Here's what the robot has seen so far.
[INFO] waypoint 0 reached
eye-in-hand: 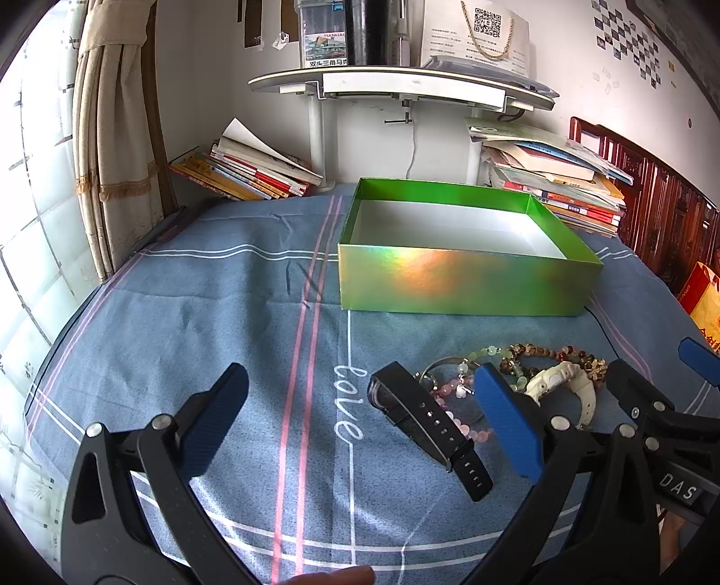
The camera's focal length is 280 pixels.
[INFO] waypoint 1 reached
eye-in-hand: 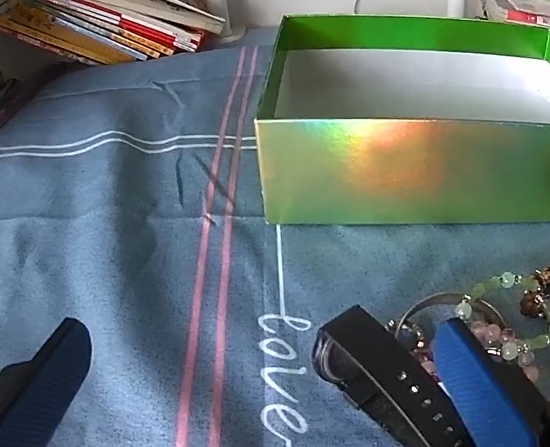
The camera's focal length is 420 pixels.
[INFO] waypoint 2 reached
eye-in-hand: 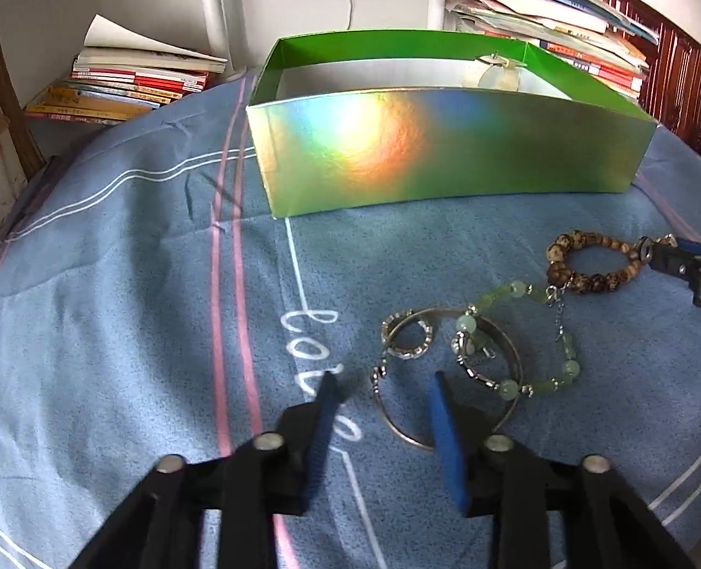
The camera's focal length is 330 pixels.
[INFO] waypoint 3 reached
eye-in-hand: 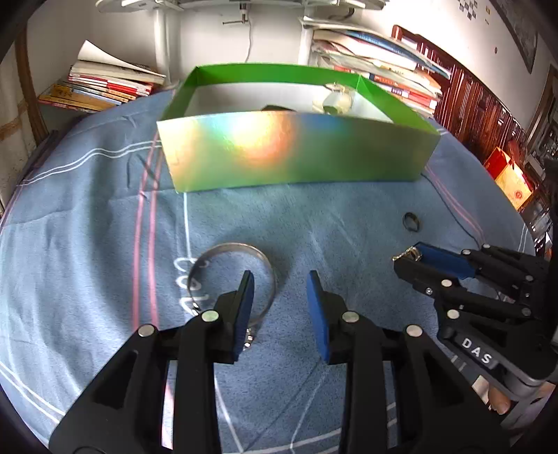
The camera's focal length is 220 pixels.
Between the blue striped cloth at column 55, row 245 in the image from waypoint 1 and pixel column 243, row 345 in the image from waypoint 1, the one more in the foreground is pixel column 243, row 345 in the image from waypoint 1.
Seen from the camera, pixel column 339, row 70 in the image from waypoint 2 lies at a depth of 28.9 centimeters.
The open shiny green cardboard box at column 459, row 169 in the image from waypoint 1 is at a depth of 21.6 centimeters.
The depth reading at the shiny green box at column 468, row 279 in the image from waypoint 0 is 23.2 centimeters.
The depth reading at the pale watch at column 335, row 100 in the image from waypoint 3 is 26.3 centimeters.
